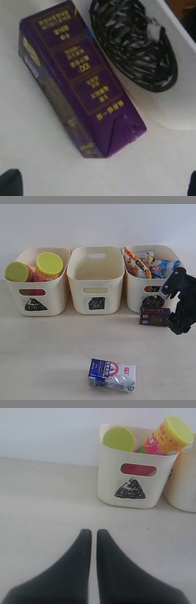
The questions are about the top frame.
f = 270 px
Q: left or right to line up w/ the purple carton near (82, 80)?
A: left
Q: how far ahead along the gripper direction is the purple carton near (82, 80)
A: 1.8 in
